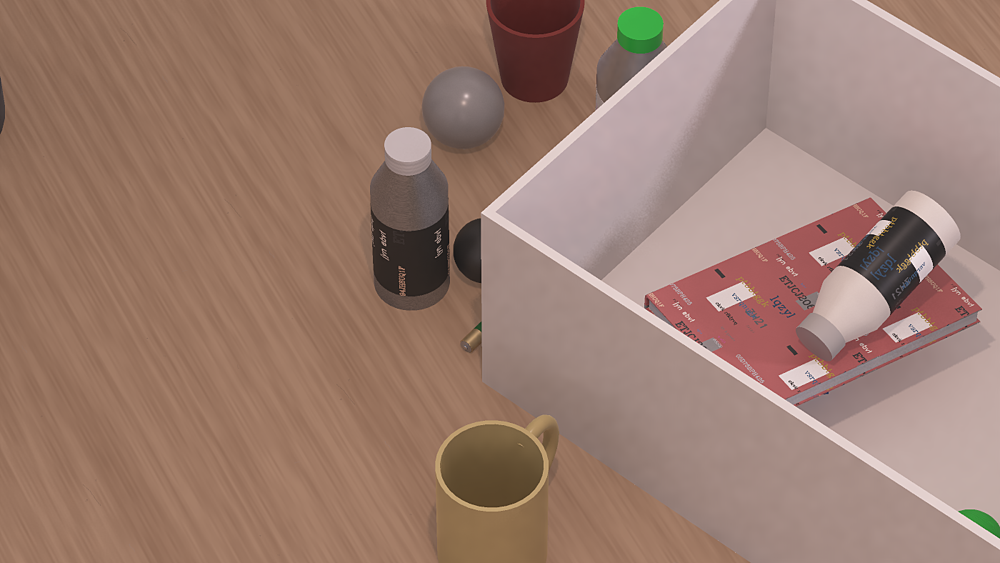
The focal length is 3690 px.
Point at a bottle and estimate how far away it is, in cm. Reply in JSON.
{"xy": [410, 223], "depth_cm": 237.9}
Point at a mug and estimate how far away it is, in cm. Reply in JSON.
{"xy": [495, 492], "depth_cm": 232.8}
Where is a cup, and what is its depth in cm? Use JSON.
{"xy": [535, 45], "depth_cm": 250.7}
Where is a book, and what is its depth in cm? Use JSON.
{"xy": [785, 290], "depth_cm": 237.7}
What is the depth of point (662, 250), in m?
2.476
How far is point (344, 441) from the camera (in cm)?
237.9
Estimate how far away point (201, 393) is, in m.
2.404
